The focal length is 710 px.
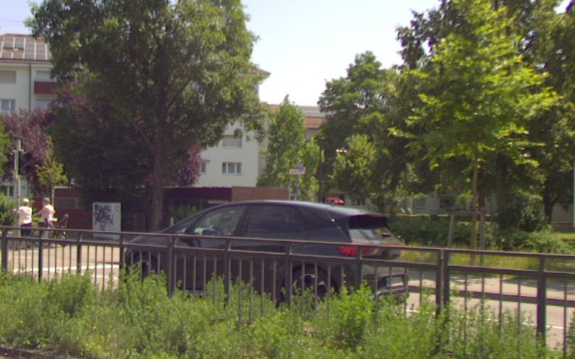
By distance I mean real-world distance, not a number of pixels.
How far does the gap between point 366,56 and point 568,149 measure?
59373mm

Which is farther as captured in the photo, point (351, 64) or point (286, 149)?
point (351, 64)

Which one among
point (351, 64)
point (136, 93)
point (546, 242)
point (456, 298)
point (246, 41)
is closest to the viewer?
point (546, 242)

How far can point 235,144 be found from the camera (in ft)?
233

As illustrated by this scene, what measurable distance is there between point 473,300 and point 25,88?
64.1 meters

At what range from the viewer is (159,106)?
28.0m

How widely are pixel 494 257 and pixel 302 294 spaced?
2.48 m

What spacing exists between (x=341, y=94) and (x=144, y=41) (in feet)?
161

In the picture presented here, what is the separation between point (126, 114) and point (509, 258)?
24.5 meters

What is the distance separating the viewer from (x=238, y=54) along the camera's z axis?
26836mm

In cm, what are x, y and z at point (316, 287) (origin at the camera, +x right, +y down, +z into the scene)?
(27, 108, 757)

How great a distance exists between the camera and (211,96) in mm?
28767

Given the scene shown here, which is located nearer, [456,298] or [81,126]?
[456,298]

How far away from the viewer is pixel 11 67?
63.8 meters

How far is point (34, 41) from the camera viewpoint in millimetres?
66954

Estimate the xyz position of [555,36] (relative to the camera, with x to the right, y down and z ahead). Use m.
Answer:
(7.60, -4.06, 23.05)

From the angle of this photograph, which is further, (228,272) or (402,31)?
(402,31)

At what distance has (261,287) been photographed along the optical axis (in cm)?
727

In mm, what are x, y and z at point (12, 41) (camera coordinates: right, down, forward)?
(-26862, -13327, 66707)

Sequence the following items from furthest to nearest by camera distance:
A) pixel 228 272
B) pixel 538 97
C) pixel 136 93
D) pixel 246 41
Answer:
pixel 246 41 → pixel 136 93 → pixel 538 97 → pixel 228 272

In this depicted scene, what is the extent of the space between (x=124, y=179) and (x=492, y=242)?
2340 centimetres

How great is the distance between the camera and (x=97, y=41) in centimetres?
2428

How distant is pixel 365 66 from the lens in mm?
77570
